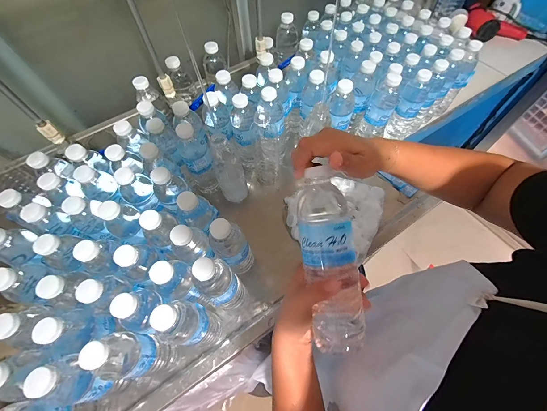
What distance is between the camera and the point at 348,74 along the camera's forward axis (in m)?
0.69

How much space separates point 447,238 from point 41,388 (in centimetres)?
157.6

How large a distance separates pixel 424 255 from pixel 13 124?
1735 millimetres

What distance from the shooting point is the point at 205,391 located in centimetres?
72.6

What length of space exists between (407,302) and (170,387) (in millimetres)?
434

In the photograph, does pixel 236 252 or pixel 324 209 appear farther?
pixel 236 252

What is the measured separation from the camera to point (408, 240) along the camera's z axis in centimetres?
141.1

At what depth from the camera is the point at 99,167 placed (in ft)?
1.99

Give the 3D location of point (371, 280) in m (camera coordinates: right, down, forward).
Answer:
(0.569, 0.432, 1.452)

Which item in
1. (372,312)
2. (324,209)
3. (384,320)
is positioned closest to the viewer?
(324,209)

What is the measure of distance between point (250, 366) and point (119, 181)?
641 mm

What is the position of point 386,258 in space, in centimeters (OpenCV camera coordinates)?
(65.6, 30.8, 145.6)

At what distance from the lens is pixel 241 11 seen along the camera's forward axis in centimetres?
65.1

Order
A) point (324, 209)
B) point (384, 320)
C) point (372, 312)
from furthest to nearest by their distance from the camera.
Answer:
1. point (372, 312)
2. point (384, 320)
3. point (324, 209)

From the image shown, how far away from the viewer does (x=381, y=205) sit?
0.58m

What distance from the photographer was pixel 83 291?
0.34m

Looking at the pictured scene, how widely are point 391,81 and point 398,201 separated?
10.58 inches

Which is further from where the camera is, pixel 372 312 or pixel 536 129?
pixel 536 129

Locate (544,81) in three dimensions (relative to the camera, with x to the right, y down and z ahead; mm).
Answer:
(1136, -517, 1048)

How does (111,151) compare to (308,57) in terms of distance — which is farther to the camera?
(308,57)

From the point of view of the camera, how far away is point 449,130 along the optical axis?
1332mm

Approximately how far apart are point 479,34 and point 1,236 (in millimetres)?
1469

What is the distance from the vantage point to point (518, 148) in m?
1.78
